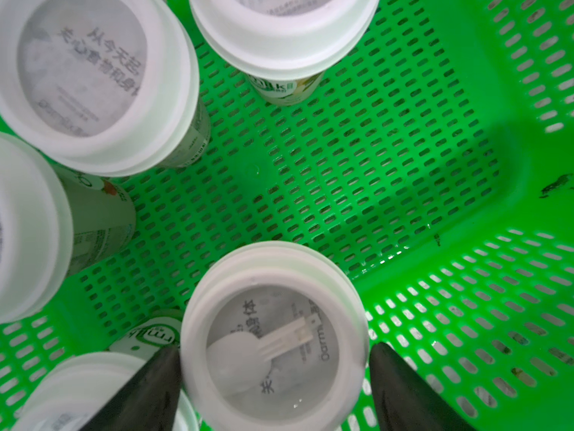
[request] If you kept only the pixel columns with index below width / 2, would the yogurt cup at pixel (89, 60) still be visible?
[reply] yes
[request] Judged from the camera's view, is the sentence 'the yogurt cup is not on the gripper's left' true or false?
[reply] false
